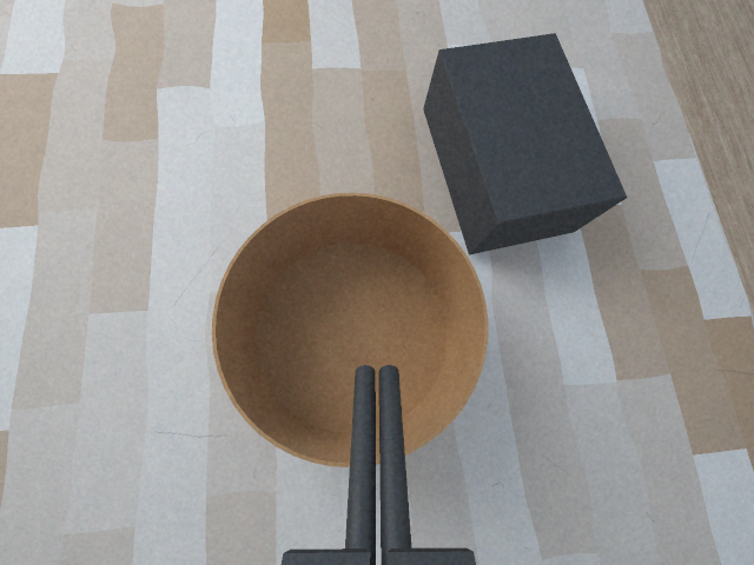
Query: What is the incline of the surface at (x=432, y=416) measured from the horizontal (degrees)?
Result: 87°.
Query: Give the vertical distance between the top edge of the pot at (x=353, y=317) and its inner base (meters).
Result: 0.056 metres.
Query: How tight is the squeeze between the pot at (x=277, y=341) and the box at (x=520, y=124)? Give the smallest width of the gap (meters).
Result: 0.030 metres.
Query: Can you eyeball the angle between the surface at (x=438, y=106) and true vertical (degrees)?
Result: 0°.
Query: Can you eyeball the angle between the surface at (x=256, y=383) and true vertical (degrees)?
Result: 5°.
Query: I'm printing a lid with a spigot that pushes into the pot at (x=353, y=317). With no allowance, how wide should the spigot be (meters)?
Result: 0.118 metres.
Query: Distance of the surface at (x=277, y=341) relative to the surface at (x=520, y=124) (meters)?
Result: 0.185 metres.
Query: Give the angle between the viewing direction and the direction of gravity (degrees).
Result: 15°.
